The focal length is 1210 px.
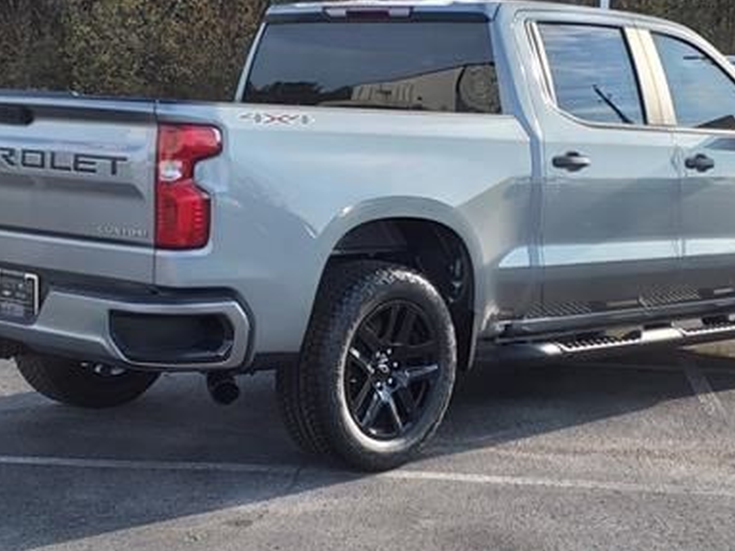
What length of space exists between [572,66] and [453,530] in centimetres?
241

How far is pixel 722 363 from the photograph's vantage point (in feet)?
23.9

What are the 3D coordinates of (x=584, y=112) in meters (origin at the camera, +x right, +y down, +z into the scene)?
(1.03, -0.77, 5.74)

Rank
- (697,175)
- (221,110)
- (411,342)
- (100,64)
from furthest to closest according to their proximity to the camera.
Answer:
(100,64) > (697,175) > (411,342) > (221,110)

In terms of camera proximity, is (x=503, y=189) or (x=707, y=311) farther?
(x=707, y=311)

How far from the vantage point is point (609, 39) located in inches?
236

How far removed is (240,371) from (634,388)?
283 cm

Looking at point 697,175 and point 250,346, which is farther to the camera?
point 697,175

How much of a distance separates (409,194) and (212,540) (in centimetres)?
155

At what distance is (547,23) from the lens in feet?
18.9

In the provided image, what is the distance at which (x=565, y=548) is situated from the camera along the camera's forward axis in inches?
171

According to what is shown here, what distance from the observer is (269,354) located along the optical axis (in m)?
4.59

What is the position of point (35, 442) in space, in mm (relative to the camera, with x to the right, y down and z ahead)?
(-1508, 757, 5559)

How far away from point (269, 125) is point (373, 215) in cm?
61

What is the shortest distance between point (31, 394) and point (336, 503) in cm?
229

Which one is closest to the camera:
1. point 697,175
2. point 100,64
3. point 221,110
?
point 221,110

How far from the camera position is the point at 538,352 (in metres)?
5.51

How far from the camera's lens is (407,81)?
5.62 m

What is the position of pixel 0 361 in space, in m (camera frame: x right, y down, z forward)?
(-2.09, 0.49, 6.96)

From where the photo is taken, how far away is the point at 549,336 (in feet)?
18.7

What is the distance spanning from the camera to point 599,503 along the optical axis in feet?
15.7

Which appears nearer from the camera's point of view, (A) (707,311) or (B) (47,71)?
(A) (707,311)

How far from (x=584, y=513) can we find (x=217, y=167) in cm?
190
